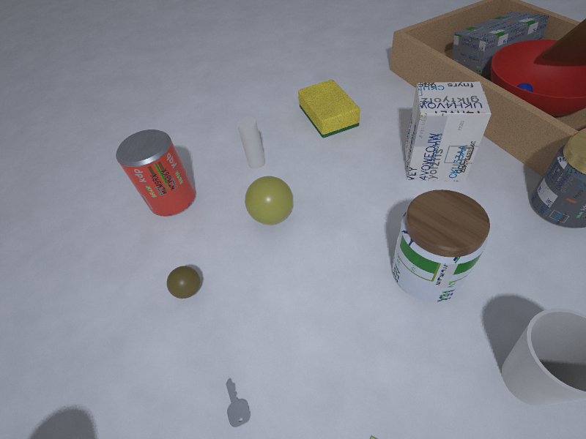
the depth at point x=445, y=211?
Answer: roughly 34.3 cm
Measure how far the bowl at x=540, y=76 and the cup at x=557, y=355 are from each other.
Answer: roughly 51.5 cm
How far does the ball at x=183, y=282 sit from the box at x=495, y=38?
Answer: roughly 63.8 cm
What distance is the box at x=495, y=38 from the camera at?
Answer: roughly 59.5 cm
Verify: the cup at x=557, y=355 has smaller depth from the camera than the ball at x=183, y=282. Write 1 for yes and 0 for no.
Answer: 1
